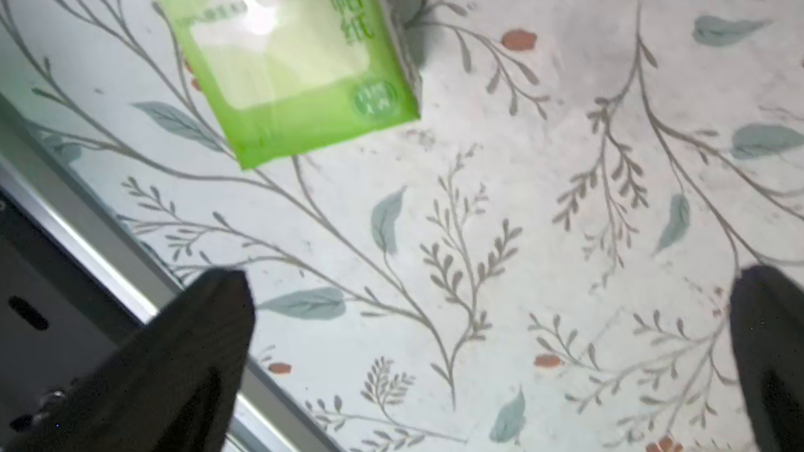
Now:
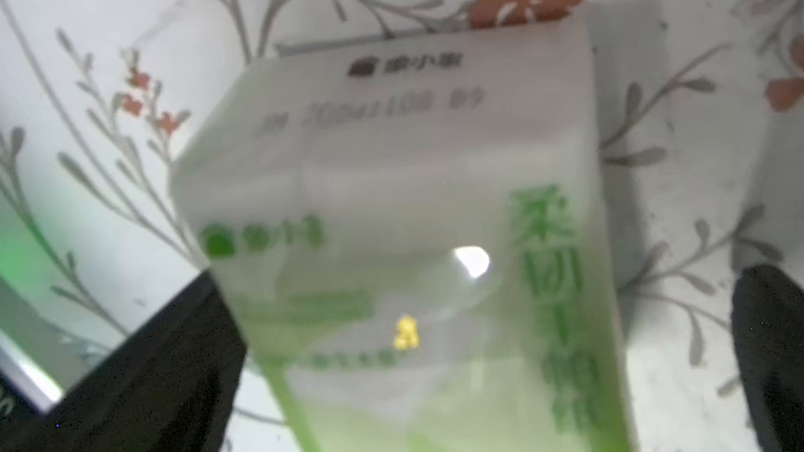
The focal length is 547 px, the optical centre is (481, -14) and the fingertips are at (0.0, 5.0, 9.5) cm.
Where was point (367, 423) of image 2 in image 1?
[241, 55]
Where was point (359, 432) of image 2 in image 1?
[238, 63]
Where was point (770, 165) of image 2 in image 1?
out of view
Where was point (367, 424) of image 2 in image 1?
[242, 56]
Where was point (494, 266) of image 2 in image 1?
out of view
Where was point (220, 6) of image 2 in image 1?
out of view
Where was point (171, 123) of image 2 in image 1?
out of view
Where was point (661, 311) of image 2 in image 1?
[439, 33]
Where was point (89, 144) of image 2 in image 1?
out of view
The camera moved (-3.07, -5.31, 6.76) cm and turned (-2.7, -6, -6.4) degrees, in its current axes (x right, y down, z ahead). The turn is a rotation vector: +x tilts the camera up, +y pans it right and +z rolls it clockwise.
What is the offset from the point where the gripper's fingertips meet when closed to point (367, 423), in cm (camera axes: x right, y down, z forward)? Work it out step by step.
Match in image 1: (241, 55)
Lens distortion: small
With the camera's turn undone = (241, 55) rotated by (2.7, 6, 6.4) degrees = (303, 4)
Shift in y = 4 − 423 = -419 px
Pixels from centre = 4 − (-14) = 18 px
Depth = (focal length × move down − pixels from centre × move ahead) ÷ shift = (547 × (-5.31) − 18 × 6.76) ÷ (-419) = (-2904.57 − 121.68) ÷ (-419) = -3026.25 ÷ (-419) = 7.2 cm
Right of the camera ≈ -1.5 cm
Down from the camera ≈ 5.4 cm
Offset = (right, down, depth) − fingertips = (-1.5, 5.4, 7.2) − (0.0, 5.0, 9.5) = (-1.5, 0.4, -2.3) cm
Would the fingertips close on that exact spot? yes
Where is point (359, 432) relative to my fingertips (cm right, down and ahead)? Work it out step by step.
Match in image 1: (238, 63)
Lens distortion: small
With the camera's turn undone = (238, 63) rotated by (2.7, 6, 6.4) degrees = (299, 11)
Shift in y = 11 − 432 = -421 px
Pixels from centre = 11 − (-14) = 25 px
Depth = (focal length × move down − pixels from centre × move ahead) ÷ shift = (547 × (-5.31) − 25 × 6.76) ÷ (-421) = (-2904.57 − 169) ÷ (-421) = -3073.57 ÷ (-421) = 7.3 cm
Right of the camera ≈ -1.6 cm
Down from the camera ≈ 5.6 cm
Offset = (right, down, depth) − fingertips = (-1.6, 5.6, 7.3) − (0.0, 5.0, 9.5) = (-1.6, 0.6, -2.2) cm
Would the fingertips close on that exact spot? yes
